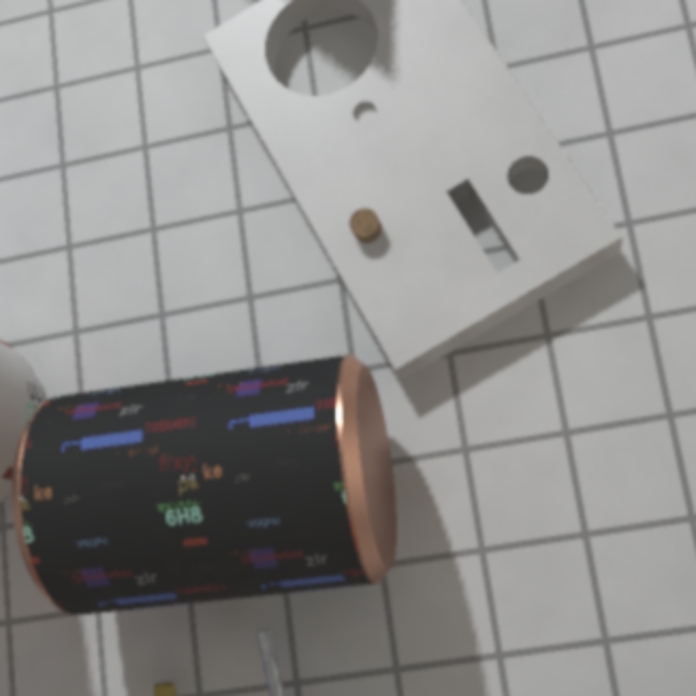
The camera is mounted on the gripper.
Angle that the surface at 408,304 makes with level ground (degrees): 0°
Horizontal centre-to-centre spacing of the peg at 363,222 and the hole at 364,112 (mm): 46 millimeters
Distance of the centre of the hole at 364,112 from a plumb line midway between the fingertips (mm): 175 millimeters
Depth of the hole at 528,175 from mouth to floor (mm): 12 millimeters
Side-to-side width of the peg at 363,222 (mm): 11 millimeters
